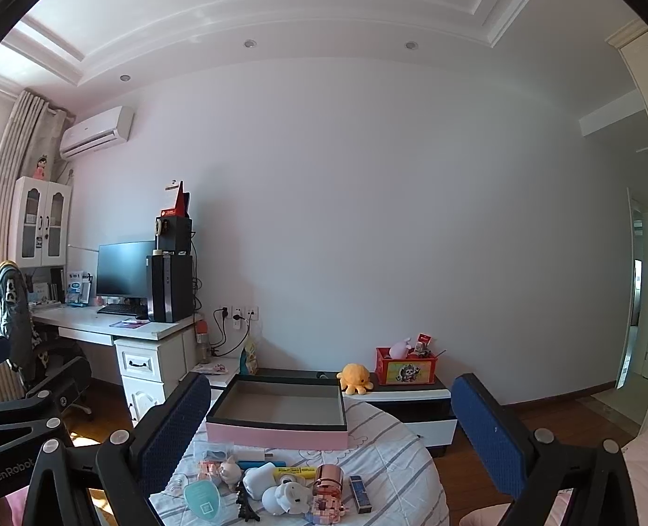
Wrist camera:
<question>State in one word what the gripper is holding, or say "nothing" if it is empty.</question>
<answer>nothing</answer>
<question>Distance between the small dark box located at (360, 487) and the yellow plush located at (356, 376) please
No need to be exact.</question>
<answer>approximately 4 ft</answer>
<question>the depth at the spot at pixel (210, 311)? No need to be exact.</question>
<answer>approximately 6 ft</answer>
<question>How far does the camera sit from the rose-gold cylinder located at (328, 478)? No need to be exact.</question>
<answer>approximately 1 ft</answer>
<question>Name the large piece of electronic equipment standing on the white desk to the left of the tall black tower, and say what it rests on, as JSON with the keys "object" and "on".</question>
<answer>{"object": "monitor", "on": "white desk"}</answer>
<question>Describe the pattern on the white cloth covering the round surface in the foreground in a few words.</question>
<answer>Thin grey stripes</answer>
